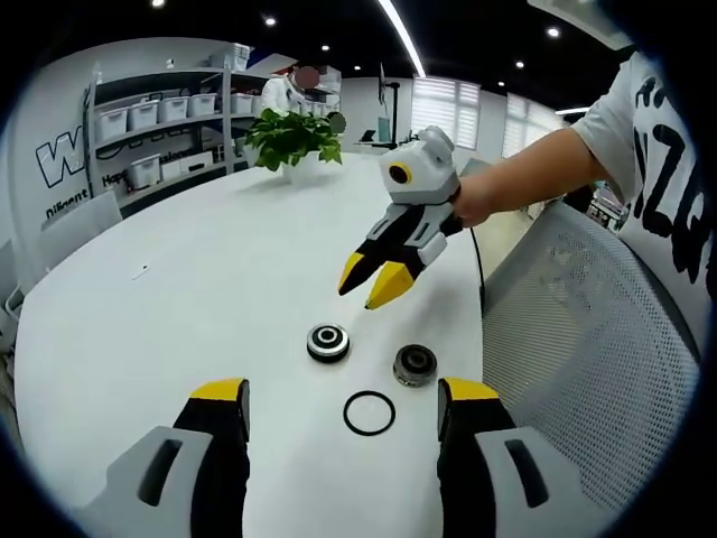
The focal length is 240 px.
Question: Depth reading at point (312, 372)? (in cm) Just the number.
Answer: 21.5

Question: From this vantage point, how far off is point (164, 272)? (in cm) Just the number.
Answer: 33.5

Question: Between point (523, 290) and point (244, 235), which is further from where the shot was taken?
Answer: point (244, 235)

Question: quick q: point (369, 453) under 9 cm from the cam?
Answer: No

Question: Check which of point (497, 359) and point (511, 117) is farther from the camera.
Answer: point (511, 117)

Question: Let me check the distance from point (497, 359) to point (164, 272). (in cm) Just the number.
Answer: 54.6

